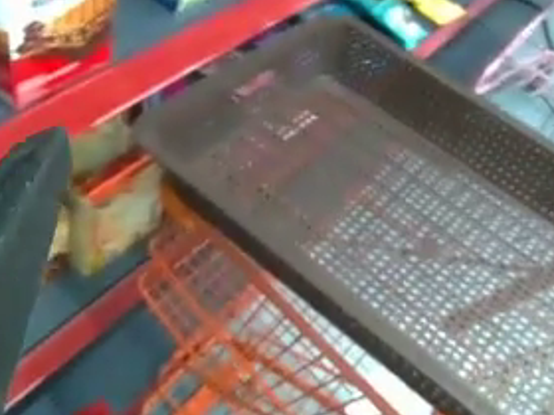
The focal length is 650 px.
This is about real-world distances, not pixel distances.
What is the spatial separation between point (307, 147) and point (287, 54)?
0.115 meters

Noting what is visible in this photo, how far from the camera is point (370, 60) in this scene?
805 millimetres

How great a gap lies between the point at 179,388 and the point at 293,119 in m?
0.758

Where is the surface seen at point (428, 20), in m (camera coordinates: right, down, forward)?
(0.356, -0.440, 1.494)

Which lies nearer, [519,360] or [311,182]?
[519,360]

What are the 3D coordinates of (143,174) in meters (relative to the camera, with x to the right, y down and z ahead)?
(-0.173, -0.043, 0.842)

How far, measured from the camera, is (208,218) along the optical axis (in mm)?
614

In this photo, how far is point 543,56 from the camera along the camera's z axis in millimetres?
2306

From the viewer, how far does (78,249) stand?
876mm

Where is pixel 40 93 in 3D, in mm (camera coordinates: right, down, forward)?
(-186, -90, 507)

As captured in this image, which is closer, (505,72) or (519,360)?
(519,360)

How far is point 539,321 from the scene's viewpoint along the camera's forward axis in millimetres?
666

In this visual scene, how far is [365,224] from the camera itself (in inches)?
27.61

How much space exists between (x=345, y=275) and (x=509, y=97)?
5.559 feet

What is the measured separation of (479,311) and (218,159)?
0.313 m

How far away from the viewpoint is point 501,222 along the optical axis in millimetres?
735

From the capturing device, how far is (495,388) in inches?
24.01

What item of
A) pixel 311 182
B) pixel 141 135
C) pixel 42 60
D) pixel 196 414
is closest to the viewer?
pixel 42 60

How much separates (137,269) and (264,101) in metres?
0.327

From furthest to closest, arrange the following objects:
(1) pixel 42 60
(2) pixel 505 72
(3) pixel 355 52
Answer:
1. (2) pixel 505 72
2. (3) pixel 355 52
3. (1) pixel 42 60

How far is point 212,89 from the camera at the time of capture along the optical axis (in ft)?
2.215

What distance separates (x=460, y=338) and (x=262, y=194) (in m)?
0.246

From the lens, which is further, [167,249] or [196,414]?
[196,414]
